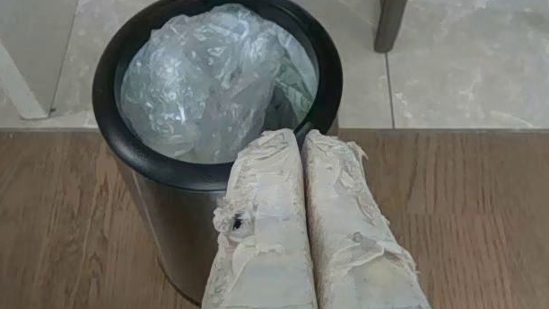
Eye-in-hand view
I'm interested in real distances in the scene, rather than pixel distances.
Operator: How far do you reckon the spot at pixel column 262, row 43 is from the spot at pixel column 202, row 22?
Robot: Roughly 2.3 in.
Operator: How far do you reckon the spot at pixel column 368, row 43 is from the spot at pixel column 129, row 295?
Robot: Roughly 20.9 in.
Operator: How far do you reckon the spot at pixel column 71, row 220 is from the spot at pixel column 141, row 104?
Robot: Roughly 14.2 in.
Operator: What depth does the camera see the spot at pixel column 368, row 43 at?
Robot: Roughly 37.0 in.
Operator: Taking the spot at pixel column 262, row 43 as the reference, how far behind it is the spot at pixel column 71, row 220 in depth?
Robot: Roughly 9.8 in.
